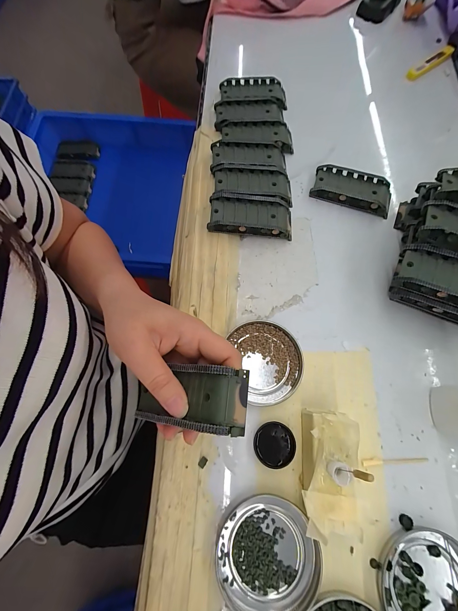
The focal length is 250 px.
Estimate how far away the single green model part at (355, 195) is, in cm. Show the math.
Edges: (315, 177), (390, 200)
Actual span ≈ 9.7 cm
Span in pixels = √((390 − 315)² + (200 − 177)²) = 78 px
Distance = focal length × actual span / span in pixels = 250 × 9.7 / 78 = 31.1 cm
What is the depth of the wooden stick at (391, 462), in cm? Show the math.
Edges: (362, 464), (427, 458)
Actual span ≈ 5.7 cm
Span in pixels = √((427 − 362)² + (464 − 458)²) = 65 px
Distance = focal length × actual span / span in pixels = 250 × 5.7 / 65 = 21.9 cm
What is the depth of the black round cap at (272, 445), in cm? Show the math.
Edges: (274, 421), (274, 469)
Actual span ≈ 4.2 cm
Span in pixels = 469 − 421 = 48 px
Distance = focal length × actual span / span in pixels = 250 × 4.2 / 48 = 21.9 cm
